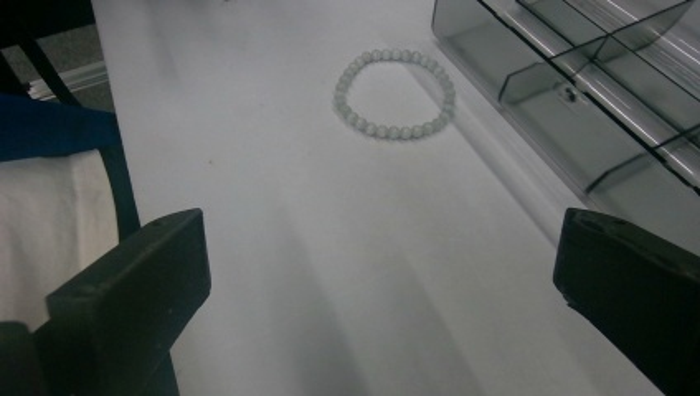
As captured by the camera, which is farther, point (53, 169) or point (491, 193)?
point (53, 169)

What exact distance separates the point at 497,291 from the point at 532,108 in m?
0.097

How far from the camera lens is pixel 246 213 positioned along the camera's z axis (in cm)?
16.2

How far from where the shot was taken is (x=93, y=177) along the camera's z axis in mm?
230

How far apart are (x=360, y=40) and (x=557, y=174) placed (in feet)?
0.435

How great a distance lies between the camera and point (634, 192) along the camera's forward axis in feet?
0.508

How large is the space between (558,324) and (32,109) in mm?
324

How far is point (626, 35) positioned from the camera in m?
0.181

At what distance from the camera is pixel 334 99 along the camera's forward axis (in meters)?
0.193

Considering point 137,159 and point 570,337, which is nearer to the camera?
point 570,337

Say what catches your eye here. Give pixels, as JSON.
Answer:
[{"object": "clear compartment box", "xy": [595, 91]}, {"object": "pale bead bracelet", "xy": [395, 93]}]

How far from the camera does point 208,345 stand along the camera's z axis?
13.6 centimetres

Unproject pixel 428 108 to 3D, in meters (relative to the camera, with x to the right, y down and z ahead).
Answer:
(0.042, -0.047, 0.189)

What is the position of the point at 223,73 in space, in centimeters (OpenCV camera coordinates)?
(-7.3, -7.2, 20.7)

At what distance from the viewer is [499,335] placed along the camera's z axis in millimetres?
133

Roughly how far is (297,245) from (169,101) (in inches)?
4.53

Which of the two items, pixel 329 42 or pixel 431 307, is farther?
pixel 329 42

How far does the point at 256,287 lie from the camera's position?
5.74 inches
